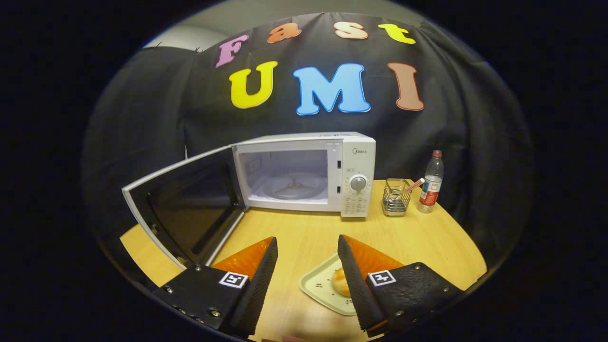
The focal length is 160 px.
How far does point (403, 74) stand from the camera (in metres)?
0.461

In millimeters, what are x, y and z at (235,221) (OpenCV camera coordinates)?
(-217, 153, 413)

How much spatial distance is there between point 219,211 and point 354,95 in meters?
0.710

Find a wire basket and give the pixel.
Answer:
(396, 197)

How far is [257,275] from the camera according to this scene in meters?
0.072

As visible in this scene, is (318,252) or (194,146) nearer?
(318,252)

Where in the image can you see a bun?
[340, 280]

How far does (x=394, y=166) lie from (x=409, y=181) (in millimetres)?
115

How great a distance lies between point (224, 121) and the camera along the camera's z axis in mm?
754

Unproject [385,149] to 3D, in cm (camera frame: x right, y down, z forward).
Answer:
(33.9, -14.0, 61.8)

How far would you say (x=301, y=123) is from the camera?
2.236ft

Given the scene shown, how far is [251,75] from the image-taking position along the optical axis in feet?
2.078

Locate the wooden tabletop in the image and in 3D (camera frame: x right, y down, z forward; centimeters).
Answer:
(304, 232), at (-0.9, 16.0, 36.7)

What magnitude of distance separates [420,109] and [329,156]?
0.561m

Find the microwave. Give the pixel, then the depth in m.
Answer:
(353, 161), 0.338 m

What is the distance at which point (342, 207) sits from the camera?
15.56 inches

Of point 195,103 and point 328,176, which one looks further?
point 195,103

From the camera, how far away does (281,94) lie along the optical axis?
25.55 inches

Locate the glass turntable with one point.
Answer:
[294, 186]

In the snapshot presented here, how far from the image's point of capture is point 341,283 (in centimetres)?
18.2

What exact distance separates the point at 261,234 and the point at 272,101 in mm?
673

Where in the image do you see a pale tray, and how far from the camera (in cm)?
(318, 287), 20.2 cm

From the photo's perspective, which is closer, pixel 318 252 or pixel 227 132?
pixel 318 252
